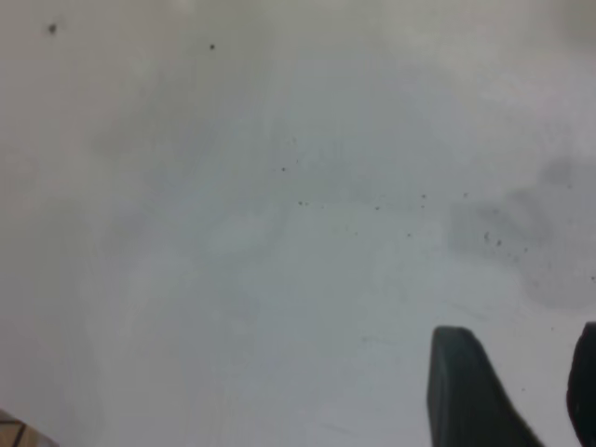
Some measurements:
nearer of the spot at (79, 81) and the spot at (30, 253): the spot at (79, 81)
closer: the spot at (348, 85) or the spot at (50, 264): the spot at (348, 85)
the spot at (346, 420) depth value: 26.2 cm
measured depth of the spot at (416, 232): 22.7 cm
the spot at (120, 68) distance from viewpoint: 25.9 cm
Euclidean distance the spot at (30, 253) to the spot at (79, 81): 10.3 cm
